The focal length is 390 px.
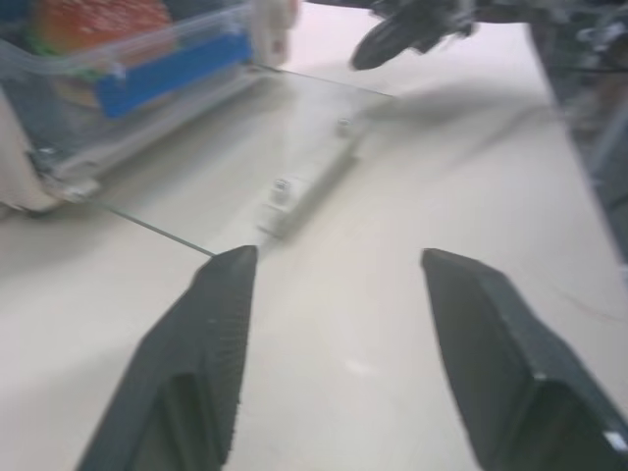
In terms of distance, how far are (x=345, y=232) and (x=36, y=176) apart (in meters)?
0.190

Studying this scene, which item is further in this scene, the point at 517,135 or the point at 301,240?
the point at 517,135

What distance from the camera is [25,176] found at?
220mm

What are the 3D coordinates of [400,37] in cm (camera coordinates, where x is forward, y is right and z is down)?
(33.0, 7.5, -17.2)

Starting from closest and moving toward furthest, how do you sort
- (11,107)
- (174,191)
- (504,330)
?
(504,330)
(11,107)
(174,191)

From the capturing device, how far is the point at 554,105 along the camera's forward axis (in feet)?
1.343

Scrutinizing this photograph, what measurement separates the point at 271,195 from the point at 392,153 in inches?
4.57

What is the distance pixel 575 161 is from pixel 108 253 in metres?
0.376

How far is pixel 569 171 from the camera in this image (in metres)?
0.322

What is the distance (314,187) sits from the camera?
28.1 centimetres

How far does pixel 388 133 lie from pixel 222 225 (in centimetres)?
18.0

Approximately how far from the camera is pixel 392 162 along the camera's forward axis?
0.319 m

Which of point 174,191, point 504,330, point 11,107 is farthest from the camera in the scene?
point 174,191

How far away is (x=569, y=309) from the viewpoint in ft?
0.715

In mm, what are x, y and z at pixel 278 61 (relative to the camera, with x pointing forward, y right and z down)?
(406, -38, -185)

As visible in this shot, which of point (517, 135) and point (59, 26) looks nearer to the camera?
point (59, 26)

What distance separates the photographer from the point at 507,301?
0.069 m

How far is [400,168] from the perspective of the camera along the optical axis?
31.4 centimetres

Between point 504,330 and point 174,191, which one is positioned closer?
point 504,330

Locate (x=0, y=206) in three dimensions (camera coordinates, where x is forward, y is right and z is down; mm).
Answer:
(260, -214, -21)

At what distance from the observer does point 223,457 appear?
2.78 inches

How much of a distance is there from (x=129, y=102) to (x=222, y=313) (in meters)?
0.232

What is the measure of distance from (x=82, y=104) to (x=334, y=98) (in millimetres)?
241
